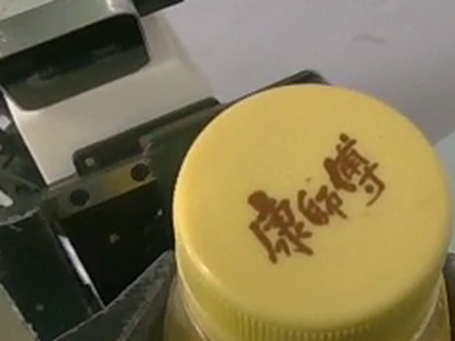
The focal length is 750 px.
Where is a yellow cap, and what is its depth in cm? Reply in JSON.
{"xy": [309, 204], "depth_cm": 9.4}
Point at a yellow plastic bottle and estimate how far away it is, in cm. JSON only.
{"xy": [305, 330], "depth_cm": 8.6}
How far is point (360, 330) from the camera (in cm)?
8.8
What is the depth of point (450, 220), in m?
0.094
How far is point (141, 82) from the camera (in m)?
0.242
